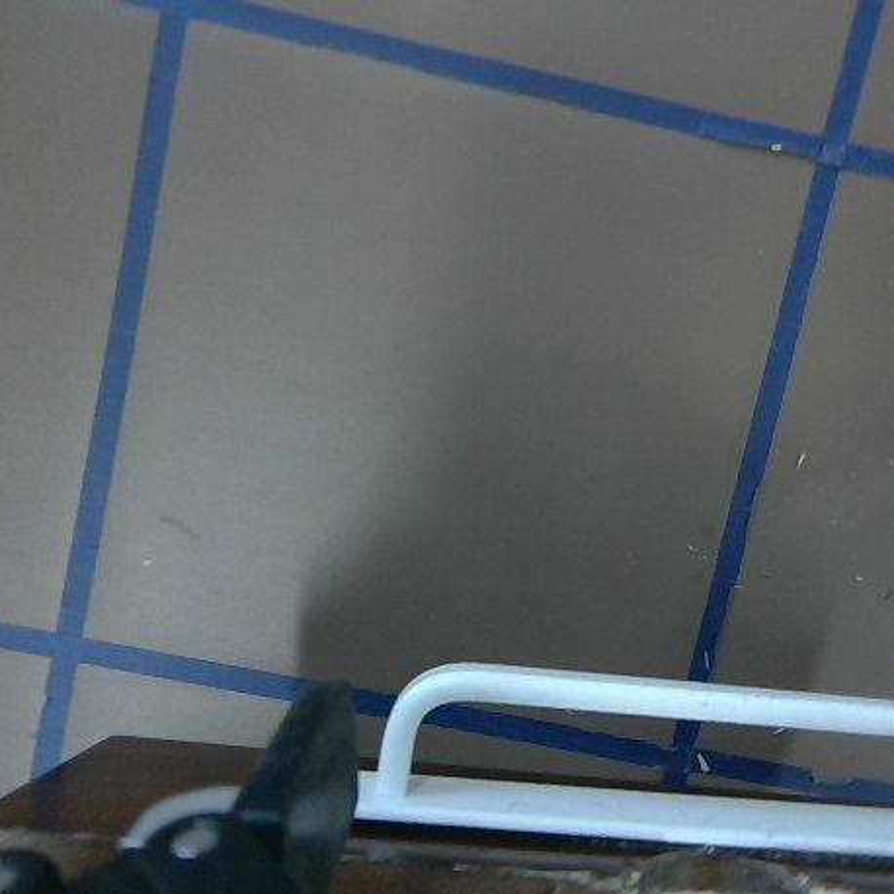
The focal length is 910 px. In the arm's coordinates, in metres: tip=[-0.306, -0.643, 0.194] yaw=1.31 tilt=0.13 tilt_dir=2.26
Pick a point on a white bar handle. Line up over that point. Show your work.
White bar handle: pixel (645, 695)
Going straight down, the gripper lands at: (566, 516)
Offset right in the image ≈ 0.012 m
Offset up in the image ≈ -0.024 m
Image right, in the arm's axes = (cos(yaw), sin(yaw)) = (cos(1.31), sin(1.31)) = (0.258, 0.966)
Image up, in the arm's axes = (-sin(yaw), cos(yaw)) = (-0.966, 0.258)
Move = offset right × image right + offset up × image up = 0.012 × (0.258, 0.966) + (-0.024) × (-0.966, 0.258) = (0.026, 0.005) m
Goal = tip + move = (-0.306, -0.643) + (0.026, 0.005) = (-0.280, -0.638) m
Distance to move = √(0.026² + 0.005²) = 0.026 m
Lined up before moving (within 0.02 m)? 0.026 ≥ 0.02, so no
